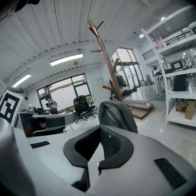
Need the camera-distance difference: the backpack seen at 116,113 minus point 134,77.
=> around -4.38 m
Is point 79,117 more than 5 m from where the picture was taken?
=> no
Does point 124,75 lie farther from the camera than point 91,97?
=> yes
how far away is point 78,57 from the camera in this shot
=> around 1.79 m
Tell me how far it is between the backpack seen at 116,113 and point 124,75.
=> around 5.07 m
